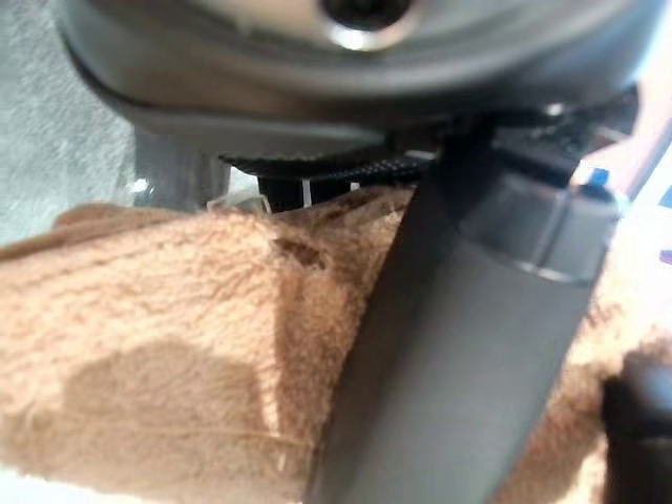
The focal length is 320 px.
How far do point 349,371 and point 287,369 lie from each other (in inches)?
0.71

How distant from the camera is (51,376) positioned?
7.4 cm

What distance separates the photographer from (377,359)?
0.066m

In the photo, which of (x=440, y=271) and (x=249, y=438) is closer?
(x=440, y=271)

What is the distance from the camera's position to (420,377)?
0.061 metres

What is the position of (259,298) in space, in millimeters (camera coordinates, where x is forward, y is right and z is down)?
(81, -23, 9)

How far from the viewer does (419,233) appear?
62 mm

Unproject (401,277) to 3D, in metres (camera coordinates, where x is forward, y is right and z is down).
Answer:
(0.064, 0.010, 0.003)

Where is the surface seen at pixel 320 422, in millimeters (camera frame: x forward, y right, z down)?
(79, -7, 39)

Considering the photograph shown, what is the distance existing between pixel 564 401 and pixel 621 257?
1.60 inches

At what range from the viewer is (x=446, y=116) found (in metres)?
0.056

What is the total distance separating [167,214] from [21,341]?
0.043 m

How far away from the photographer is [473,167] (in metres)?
0.057

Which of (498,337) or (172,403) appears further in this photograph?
(172,403)

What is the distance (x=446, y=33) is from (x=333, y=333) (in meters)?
0.065

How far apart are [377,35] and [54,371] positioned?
0.320 feet

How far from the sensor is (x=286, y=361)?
81mm

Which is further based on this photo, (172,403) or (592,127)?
(172,403)

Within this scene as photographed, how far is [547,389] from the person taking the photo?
2.42 inches

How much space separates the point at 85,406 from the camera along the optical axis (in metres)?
0.075

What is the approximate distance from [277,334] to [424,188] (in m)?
0.050
